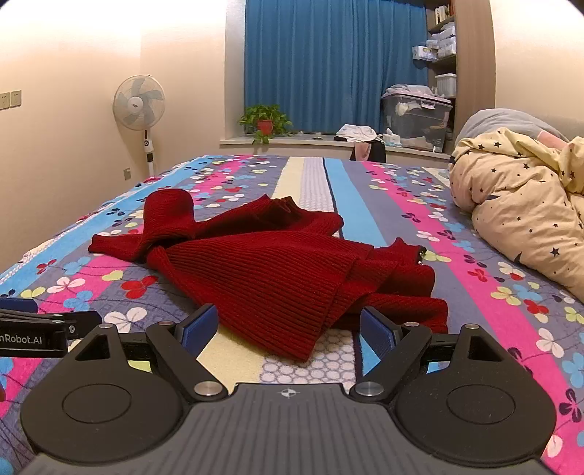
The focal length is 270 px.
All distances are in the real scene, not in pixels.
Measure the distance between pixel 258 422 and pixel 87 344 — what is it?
0.064m

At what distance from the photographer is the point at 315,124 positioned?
246.0cm

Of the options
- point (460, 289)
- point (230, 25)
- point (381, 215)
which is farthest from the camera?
point (230, 25)

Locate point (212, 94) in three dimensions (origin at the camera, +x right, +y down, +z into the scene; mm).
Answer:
(-585, -1168, 1843)

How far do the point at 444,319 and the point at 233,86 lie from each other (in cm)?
238.6

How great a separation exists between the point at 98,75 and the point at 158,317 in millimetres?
2010

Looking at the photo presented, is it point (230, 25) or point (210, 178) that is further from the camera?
point (230, 25)

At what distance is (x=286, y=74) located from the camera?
2266 mm

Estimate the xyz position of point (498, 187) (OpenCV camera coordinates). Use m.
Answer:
(0.557, -0.152, 0.557)

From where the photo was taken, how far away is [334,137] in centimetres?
206.1

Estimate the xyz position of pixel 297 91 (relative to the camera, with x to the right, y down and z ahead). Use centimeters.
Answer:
(8.9, -147.1, 233.1)

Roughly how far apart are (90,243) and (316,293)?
57.1 centimetres

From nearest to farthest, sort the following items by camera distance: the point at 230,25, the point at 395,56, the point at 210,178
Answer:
the point at 210,178, the point at 230,25, the point at 395,56

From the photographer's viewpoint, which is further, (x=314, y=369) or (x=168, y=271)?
(x=168, y=271)

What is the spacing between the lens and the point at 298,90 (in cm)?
232.6

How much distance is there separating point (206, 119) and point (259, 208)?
1.749 meters

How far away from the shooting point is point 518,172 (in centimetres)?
51.4

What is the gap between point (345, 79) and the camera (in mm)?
2213

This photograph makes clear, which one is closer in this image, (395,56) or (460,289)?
(460,289)

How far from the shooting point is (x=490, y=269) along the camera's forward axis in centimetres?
49.7

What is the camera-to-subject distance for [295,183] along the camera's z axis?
3.353 ft

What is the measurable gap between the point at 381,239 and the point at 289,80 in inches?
90.76

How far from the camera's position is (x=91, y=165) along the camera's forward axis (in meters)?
1.502
